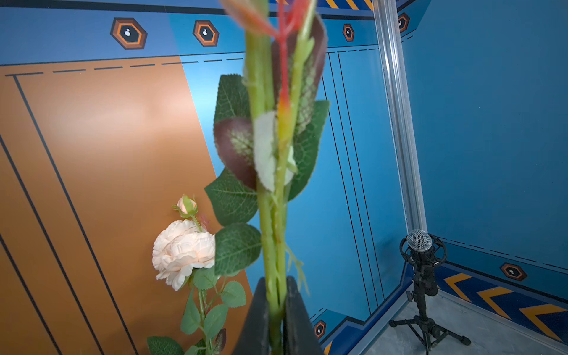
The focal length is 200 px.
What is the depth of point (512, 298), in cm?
53.9
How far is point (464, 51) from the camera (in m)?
0.480
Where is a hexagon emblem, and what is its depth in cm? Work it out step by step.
Position in the image: (129, 33)
Opposite edges: (128, 49), (129, 18)
Apparent size = sqrt((129 - 128)^2 + (49 - 18)^2) = 31 px
Actual size ≈ 4.5 cm
Distance from the camera = focal length * actual size / apparent size = 200 * 4.5 / 31 = 29.0 cm
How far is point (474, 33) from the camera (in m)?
0.457
